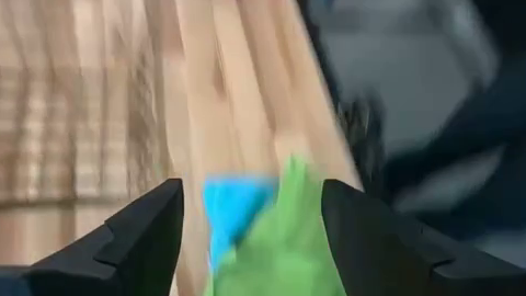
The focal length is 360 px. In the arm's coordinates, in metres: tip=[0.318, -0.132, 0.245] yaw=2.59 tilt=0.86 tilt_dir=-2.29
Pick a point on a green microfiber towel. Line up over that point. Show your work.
Green microfiber towel: at (283, 258)
Where the gripper would land: (186, 283)
Gap right in the image ~ 0.088 m
Gap up in the image ~ 0.021 m
Image right, in the arm's axes = (cos(yaw), sin(yaw)) = (cos(2.59), sin(2.59)) = (-0.852, 0.524)
Image up, in the arm's axes = (-sin(yaw), cos(yaw)) = (-0.524, -0.852)
Move = gap right * image right + gap up * image up = 0.088 * (-0.852, 0.524) + 0.021 * (-0.524, -0.852) = (-0.086, 0.028) m
Target = tip + move = (0.318, -0.132) + (-0.086, 0.028) = (0.232, -0.104) m
Length of the move = sqrt((-0.086)**2 + 0.028**2) = 0.090 m
Lined up to begin with (within 0.02 m)? 0.090 >= 0.02, so no
